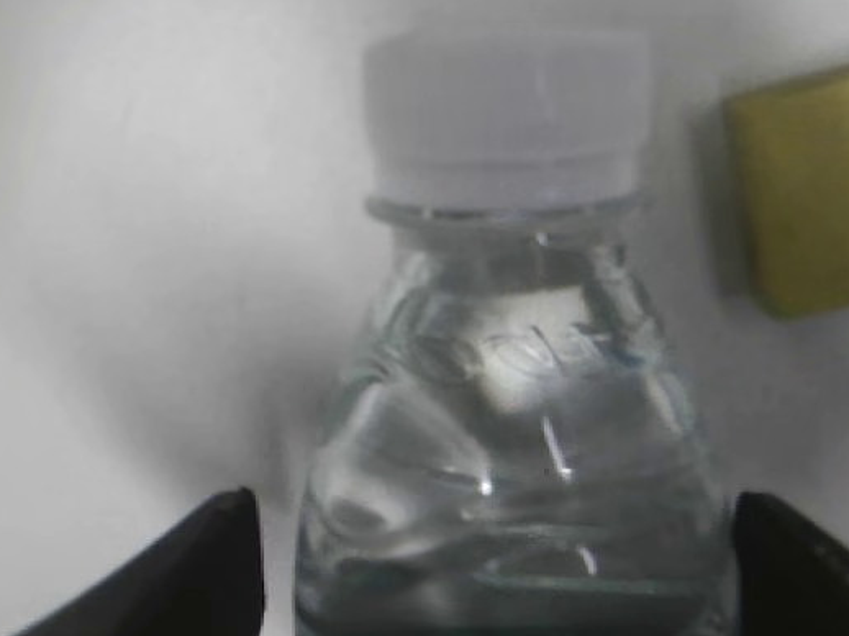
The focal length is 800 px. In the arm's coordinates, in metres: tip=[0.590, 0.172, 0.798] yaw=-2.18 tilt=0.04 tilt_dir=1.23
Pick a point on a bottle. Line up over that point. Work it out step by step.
Bottle: pixel (515, 572)
Going straight down, the gripper lands at: (492, 571)
Gap right in the picture ≈ 0.003 m
Gap up in the picture ≈ 0.010 m
Picture right, in the arm's axes = (cos(yaw), sin(yaw)) = (cos(-2.18), sin(-2.18)) = (-0.572, -0.820)
Picture up, in the arm's axes = (-sin(yaw), cos(yaw)) = (0.820, -0.572)
Move = gap right × picture right + gap up × picture up = 0.003 × (-0.572, -0.820) + 0.010 × (0.820, -0.572) = (0.006, -0.008) m
Goal = tip + move = (0.590, 0.172) + (0.006, -0.008) = (0.596, 0.164) m
Length of the move = √(0.006² + (-0.008)²) = 0.010 m
Lined up before moving (within 0.02 m)? 0.010 < 0.02, so yes
